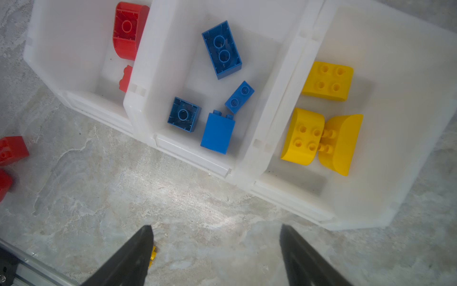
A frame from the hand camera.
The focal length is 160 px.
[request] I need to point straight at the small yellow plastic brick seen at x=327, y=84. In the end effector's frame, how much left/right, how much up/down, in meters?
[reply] Right: 0.126 meters, up: 0.063 meters.
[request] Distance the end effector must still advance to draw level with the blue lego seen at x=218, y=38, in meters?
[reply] Approximately 0.154 meters.
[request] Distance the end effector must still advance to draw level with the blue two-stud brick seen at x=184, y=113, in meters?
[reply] Approximately 0.135 meters.
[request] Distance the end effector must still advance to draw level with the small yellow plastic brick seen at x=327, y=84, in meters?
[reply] Approximately 0.124 meters.
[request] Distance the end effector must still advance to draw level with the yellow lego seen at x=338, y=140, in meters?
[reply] Approximately 0.092 meters.
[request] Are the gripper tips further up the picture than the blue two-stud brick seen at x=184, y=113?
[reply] No.
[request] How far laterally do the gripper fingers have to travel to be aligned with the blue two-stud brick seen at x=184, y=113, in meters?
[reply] Left: 0.039 meters.
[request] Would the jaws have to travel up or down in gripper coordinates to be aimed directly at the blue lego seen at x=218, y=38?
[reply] Up.
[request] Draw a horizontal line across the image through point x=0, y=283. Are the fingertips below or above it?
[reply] Above.
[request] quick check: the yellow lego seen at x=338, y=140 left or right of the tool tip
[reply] Right.
